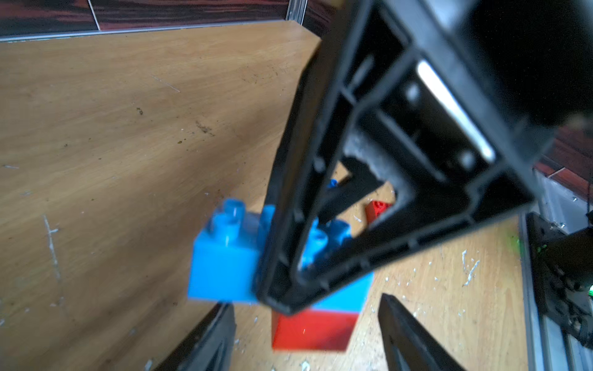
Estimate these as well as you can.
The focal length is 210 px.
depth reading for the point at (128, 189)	200 mm.
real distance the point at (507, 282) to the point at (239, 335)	350 mm.
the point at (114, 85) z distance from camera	272 mm.
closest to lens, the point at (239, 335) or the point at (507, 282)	The point at (239, 335).
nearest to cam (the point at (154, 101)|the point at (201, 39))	The point at (154, 101).
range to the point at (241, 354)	158 mm.
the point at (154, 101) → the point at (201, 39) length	211 mm.
